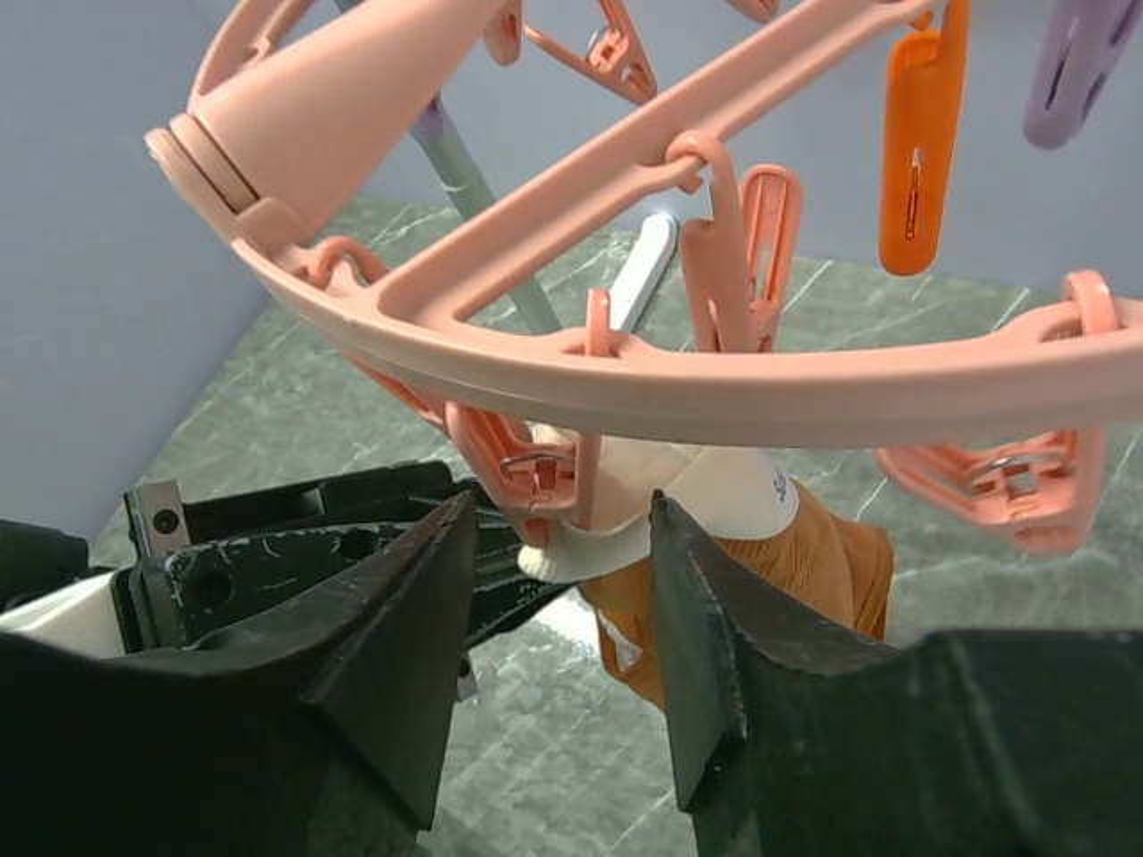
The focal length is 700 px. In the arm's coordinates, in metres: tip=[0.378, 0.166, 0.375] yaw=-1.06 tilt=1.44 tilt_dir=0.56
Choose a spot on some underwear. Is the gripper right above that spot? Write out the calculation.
Underwear: pixel (733, 499)
Where the gripper would land: (559, 511)
Error right in the picture ~ 0.030 m
Error up in the picture ~ 0.020 m
Picture right, in the arm's axes = (cos(yaw), sin(yaw)) = (cos(-1.06), sin(-1.06)) = (0.489, -0.872)
Picture up, in the arm's axes = (-sin(yaw), cos(yaw)) = (0.872, 0.489)
Move = error right * picture right + error up * picture up = 0.030 * (0.489, -0.872) + 0.020 * (0.872, 0.489) = (0.032, -0.016) m
Goal = tip + move = (0.378, 0.166) + (0.032, -0.016) = (0.410, 0.150) m
Length of the move = sqrt(0.032**2 + (-0.016)**2) = 0.036 m
Lined up (within 0.02 m)? 0.036 >= 0.02, so no
